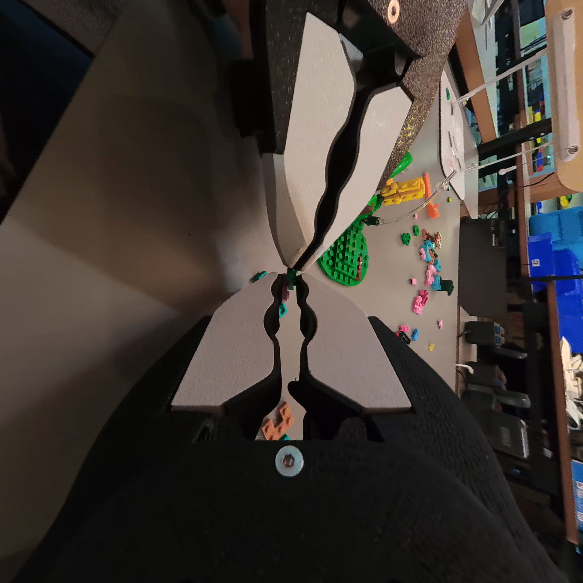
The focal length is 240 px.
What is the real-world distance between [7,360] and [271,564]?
0.11m

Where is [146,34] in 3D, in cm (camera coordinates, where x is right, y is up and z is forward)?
(-7.2, 12.7, 12.1)

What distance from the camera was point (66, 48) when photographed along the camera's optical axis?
0.672 feet

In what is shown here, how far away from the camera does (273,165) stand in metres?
0.10

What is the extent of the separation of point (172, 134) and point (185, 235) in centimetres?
5.2

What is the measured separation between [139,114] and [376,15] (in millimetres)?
108

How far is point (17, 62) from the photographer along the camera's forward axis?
170 millimetres

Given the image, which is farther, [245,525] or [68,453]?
[68,453]

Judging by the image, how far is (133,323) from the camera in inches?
4.35

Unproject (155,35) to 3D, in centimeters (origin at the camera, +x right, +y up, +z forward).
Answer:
(-6.9, 12.9, 12.4)

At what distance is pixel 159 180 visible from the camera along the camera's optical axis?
0.12m

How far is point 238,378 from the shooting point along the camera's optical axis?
7.1cm

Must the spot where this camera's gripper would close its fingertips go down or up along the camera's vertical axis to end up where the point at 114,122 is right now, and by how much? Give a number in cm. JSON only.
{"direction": "up", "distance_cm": 6.8}

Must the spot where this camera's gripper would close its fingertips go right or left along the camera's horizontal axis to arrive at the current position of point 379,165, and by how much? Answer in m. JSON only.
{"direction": "right", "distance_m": 0.043}

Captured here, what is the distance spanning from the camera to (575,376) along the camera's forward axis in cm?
126.5

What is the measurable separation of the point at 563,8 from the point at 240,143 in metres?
0.60

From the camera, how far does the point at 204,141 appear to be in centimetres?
13.9

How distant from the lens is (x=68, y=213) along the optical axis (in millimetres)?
97

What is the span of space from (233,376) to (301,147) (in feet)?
0.28

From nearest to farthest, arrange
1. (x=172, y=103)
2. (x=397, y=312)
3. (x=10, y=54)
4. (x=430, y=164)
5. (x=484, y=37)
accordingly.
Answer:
(x=172, y=103) → (x=10, y=54) → (x=397, y=312) → (x=430, y=164) → (x=484, y=37)

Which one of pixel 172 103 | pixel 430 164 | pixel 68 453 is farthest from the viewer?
pixel 430 164

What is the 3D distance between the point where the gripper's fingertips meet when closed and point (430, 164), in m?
0.42

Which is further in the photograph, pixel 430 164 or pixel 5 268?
pixel 430 164

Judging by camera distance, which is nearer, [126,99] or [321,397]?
[321,397]

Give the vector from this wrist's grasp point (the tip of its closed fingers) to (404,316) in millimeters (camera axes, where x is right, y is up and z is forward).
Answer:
(146, -41, 169)

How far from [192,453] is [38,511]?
90 mm

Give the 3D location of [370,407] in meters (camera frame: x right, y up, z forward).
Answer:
(0.021, -0.030, 0.064)
